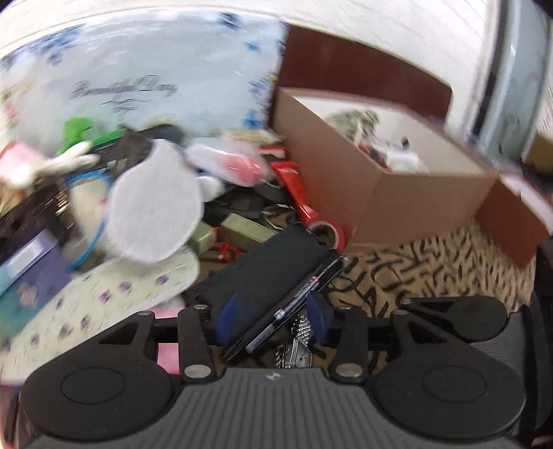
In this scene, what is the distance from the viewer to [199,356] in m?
0.064

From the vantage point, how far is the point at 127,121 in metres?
0.325

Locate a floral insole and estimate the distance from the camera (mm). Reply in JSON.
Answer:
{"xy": [104, 297], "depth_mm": 150}

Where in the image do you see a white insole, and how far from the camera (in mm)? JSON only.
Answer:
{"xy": [152, 207], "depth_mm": 177}

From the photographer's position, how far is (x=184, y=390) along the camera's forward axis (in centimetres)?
5.2

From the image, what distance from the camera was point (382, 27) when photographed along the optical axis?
1.205 ft

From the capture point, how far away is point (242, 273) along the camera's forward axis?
19.6 centimetres

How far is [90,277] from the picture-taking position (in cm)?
15.7

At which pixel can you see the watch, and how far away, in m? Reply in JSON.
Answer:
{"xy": [297, 349], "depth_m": 0.180}

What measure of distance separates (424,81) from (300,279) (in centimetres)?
56.6

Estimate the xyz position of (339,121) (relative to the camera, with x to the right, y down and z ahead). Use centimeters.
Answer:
(9.2, -15.7, 32.2)

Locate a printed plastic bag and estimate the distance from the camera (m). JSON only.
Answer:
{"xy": [156, 79], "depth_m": 0.302}

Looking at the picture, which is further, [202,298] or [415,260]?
[415,260]

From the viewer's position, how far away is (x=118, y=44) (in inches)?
9.43

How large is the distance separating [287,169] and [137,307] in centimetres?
25.4

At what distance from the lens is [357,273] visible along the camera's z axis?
0.863 ft

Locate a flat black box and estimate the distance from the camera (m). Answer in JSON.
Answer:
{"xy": [263, 276], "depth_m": 0.196}

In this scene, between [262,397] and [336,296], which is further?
[336,296]

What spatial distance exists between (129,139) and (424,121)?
517 millimetres

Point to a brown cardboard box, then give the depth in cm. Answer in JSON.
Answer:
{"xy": [397, 193], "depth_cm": 22.6}

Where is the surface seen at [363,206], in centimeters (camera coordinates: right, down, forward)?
(8.6, -2.7, 23.3)

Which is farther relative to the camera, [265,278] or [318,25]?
[318,25]

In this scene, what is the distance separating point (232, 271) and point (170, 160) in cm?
13.5
